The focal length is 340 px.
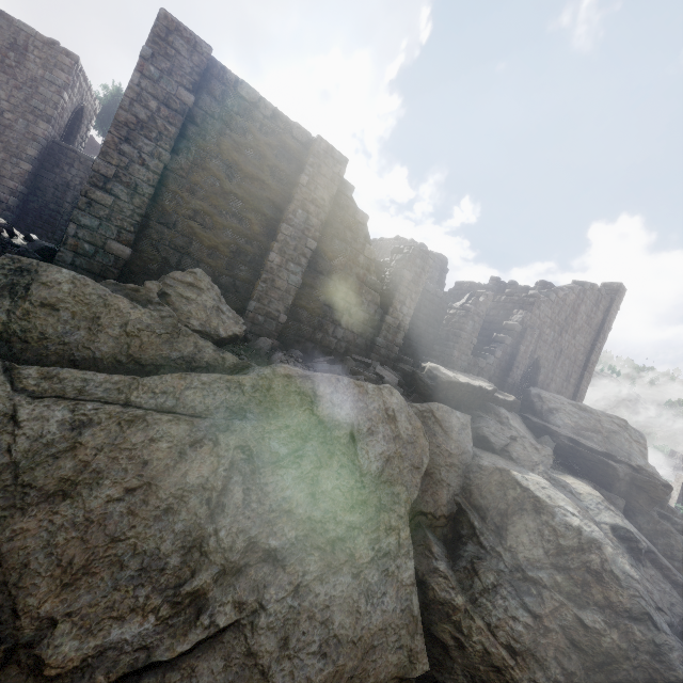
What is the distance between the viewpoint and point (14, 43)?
18.0 meters

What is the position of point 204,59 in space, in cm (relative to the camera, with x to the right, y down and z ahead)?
(-358, -737, 891)

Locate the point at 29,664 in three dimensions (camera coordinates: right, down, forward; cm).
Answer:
(-411, 425, 449)

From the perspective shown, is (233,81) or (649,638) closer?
(649,638)

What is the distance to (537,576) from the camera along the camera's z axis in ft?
25.5

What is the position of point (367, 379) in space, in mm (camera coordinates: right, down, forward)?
(871, 1263, 11383)

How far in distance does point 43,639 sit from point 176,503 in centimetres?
214

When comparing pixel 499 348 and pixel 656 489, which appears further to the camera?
pixel 499 348

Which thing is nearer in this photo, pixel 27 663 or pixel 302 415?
pixel 27 663

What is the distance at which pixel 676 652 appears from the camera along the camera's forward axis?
6746 mm

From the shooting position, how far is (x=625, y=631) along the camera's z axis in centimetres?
689

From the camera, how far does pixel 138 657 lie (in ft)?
16.2

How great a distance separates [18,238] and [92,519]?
8.98 meters

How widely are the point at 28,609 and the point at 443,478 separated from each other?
27.6ft

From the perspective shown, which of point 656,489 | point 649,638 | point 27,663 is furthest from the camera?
point 656,489

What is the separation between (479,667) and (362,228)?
1243 centimetres

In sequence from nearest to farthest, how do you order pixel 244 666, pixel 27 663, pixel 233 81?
pixel 27 663 → pixel 244 666 → pixel 233 81

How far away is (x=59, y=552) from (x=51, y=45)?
26326mm

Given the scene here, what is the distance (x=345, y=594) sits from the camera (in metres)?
6.44

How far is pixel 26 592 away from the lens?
468 centimetres

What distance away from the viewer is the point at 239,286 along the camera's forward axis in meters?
10.7

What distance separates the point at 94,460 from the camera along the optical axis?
5.51 metres

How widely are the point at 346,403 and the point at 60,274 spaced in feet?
21.2
